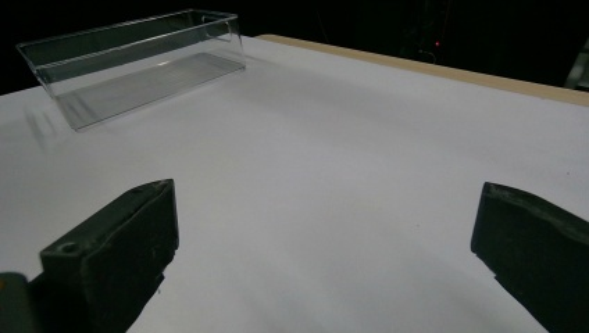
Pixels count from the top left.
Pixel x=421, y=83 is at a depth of 38 cm.
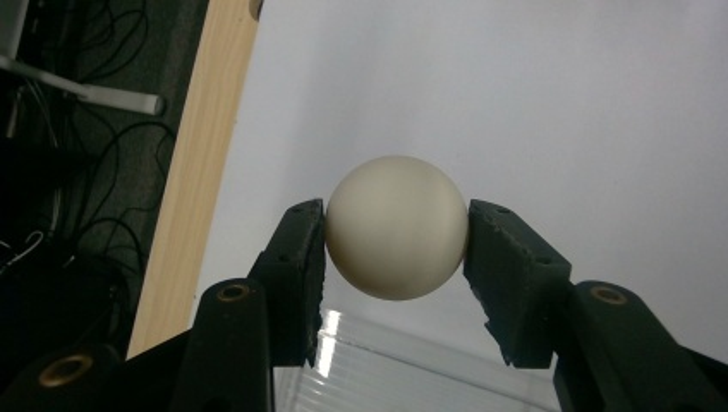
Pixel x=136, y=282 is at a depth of 134 cm.
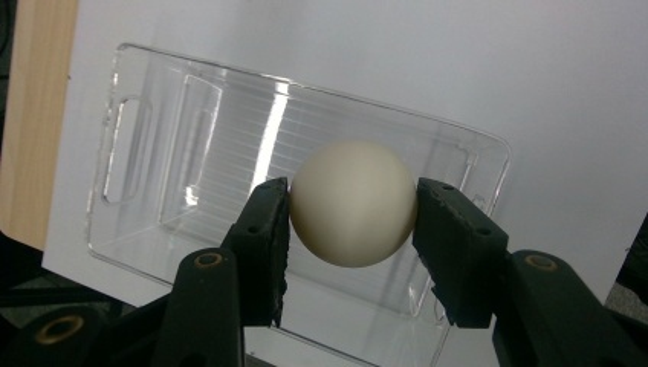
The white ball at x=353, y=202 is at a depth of 8 cm.
